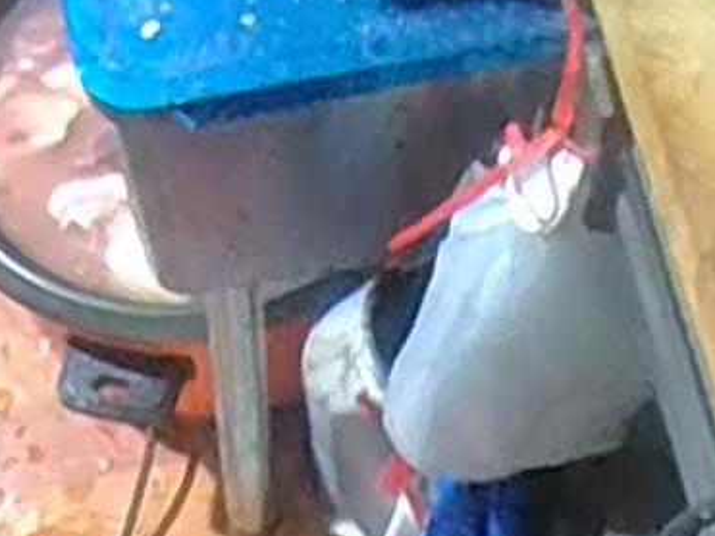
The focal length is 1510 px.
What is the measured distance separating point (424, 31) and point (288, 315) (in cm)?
37.7

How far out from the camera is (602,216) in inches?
21.57

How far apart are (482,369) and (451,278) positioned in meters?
0.04

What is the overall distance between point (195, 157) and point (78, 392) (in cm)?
33.5

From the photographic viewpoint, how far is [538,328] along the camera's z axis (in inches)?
23.69

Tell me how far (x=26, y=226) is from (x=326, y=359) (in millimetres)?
220

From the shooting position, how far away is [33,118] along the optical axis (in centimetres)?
103.6

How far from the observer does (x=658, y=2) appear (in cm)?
49.2

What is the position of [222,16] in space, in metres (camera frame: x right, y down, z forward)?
(-0.057, -0.106, 0.638)

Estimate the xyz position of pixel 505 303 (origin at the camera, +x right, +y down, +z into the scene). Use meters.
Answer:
(0.058, 0.014, 0.590)

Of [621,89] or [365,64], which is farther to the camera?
[365,64]

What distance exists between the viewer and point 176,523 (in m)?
1.13

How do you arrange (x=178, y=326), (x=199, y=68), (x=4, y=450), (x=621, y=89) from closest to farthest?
1. (x=621, y=89)
2. (x=199, y=68)
3. (x=178, y=326)
4. (x=4, y=450)

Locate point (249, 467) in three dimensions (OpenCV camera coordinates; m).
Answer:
(-0.072, 0.134, 1.021)

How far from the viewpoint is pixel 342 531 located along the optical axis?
110.3 cm

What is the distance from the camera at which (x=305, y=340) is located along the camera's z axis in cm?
99.1

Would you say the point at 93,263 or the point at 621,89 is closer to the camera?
the point at 621,89

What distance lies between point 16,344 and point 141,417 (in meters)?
0.17

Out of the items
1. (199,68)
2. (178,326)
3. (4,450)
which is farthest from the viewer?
(4,450)

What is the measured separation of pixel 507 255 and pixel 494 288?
0.054ft

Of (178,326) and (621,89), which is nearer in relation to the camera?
(621,89)

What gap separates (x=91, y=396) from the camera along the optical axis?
102.9cm

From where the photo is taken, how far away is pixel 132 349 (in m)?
1.02
